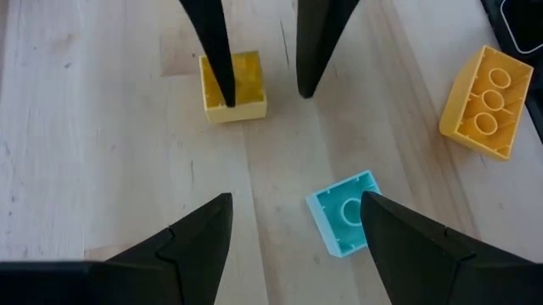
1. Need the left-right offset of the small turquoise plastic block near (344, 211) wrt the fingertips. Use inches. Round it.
That's 1 in right.
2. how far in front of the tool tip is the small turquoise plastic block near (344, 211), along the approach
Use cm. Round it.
Around 2 cm to go.
